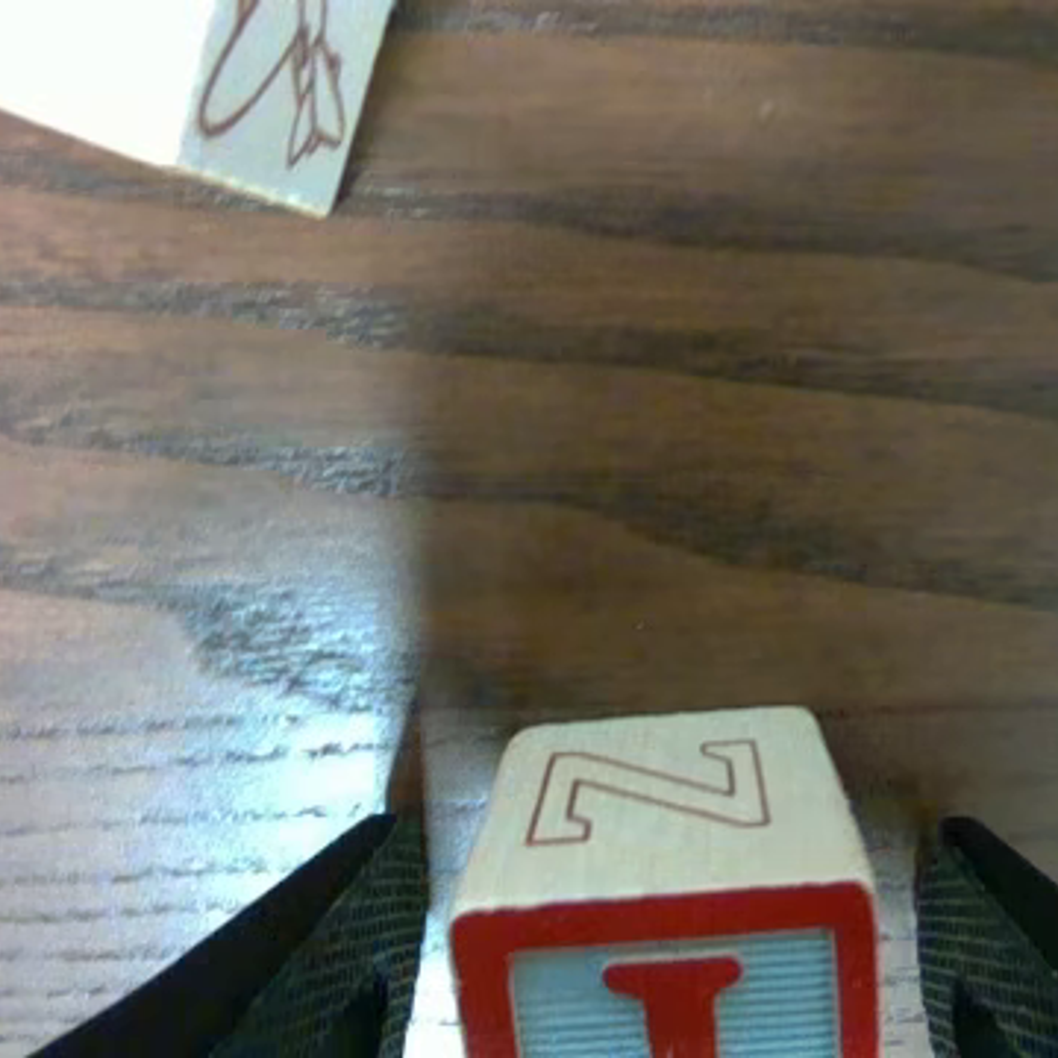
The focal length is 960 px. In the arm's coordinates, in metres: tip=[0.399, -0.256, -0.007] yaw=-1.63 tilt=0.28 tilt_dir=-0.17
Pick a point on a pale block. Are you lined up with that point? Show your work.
Pale block: pixel (157, 72)
Where the gripper would land: (653, 859)
Gap right in the image ≈ -0.030 m
Gap up in the image ≈ 0.066 m
Image right, in the arm's axes = (cos(yaw), sin(yaw)) = (cos(-1.63), sin(-1.63)) = (-0.059, -0.998)
Image up, in the arm's axes = (-sin(yaw), cos(yaw)) = (0.998, -0.059)
Move = gap right × image right + gap up × image up = -0.030 × (-0.059, -0.998) + 0.066 × (0.998, -0.059) = (0.068, 0.026) m
Goal = tip + move = (0.399, -0.256) + (0.068, 0.026) = (0.467, -0.230) m
Length of the move = √(0.068² + 0.026²) = 0.073 m
Lined up (within 0.02 m)? 0.073 ≥ 0.02, so no
